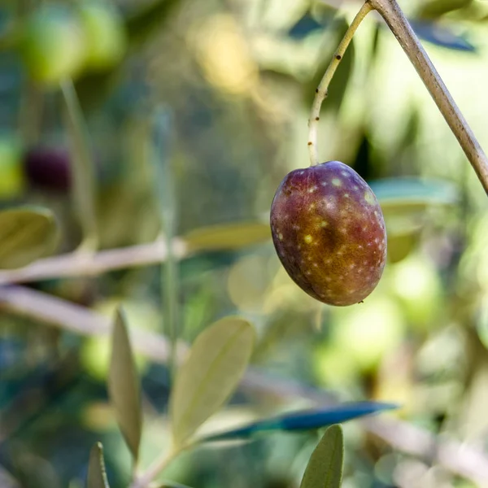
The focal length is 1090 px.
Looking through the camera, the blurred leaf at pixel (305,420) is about 18.9cm away.
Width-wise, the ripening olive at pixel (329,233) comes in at 2.0cm.
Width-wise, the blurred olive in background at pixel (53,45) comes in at 1.8cm.
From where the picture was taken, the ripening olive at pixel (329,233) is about 15.2cm away.
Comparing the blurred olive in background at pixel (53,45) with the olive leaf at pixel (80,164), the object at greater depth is the blurred olive in background.
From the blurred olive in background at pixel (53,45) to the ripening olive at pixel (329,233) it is 16.4cm.
